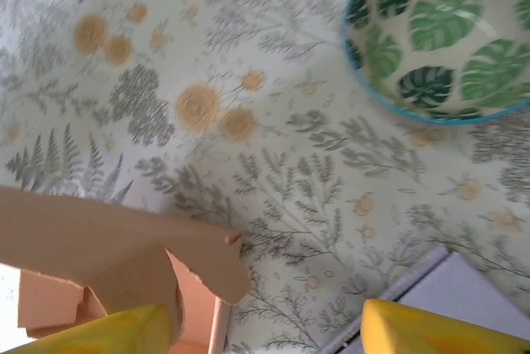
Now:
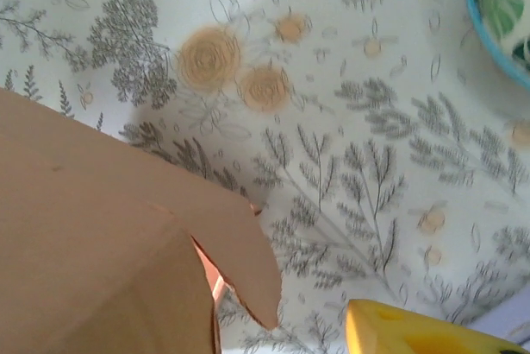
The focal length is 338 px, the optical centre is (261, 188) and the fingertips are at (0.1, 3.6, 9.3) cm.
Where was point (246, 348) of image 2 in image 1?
[239, 319]
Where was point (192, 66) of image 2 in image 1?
[185, 113]
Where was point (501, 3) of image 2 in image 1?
[385, 52]
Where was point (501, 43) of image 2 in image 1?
[383, 81]
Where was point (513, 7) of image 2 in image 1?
[395, 54]
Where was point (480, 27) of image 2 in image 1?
[357, 77]
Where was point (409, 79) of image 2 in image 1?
[337, 108]
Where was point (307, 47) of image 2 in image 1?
[264, 93]
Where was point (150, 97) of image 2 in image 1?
[156, 138]
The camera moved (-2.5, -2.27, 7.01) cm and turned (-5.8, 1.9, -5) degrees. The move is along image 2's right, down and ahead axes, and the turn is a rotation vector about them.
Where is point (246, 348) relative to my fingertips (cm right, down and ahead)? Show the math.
In image 1: (239, 319)
Lens distortion: small
Without the rotation = (239, 319) rotated by (5.8, -1.9, 5) degrees = (219, 279)
Shift in y = 279 - 348 = -69 px
Pixels from centre = 279 - 188 = 91 px
Depth = (focal length * move down - pixels from centre * move ahead) / shift = (338 * (-2.27) - 91 * 7.01) / (-69) = (-767.26 - 637.91) / (-69) = -1405.17 / (-69) = 20.4 cm
Right of the camera = (x - centre x) * depth / focal length = (246 - 261) * 20.4 / 338 = -0.9 cm
Down from the camera = (y - centre y) * depth / focal length = (348 - 188) * 20.4 / 338 = 9.7 cm
Offset = (right, down, depth) - fingertips = (-0.9, 9.7, 20.4) - (0.1, 3.6, 9.3) = (-1.0, 6.1, 11.1) cm
If I closed now, would that point be between the fingertips? no
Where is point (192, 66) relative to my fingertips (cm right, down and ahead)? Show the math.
In image 1: (185, 113)
Lens distortion: small
Without the rotation = (185, 113) rotated by (5.8, -1.9, 5) degrees = (179, 68)
Shift in x = 179 - 192 = -13 px
Pixels from centre = 179 - 261 = -82 px
Depth = (focal length * move right - pixels from centre * move ahead) / shift = (338 * (-2.5) - (-82) * 7.01) / (-13) = (-845 - (-574.82)) / (-13) = -270.18 / (-13) = 20.8 cm
Right of the camera = (x - centre x) * depth / focal length = (192 - 261) * 20.8 / 338 = -4.2 cm
Down from the camera = (y - centre y) * depth / focal length = (66 - 188) * 20.8 / 338 = -7.5 cm
Offset = (right, down, depth) - fingertips = (-4.2, -7.5, 20.8) - (0.1, 3.6, 9.3) = (-4.3, -11.1, 11.5) cm
If I closed now, would that point be between the fingertips? no
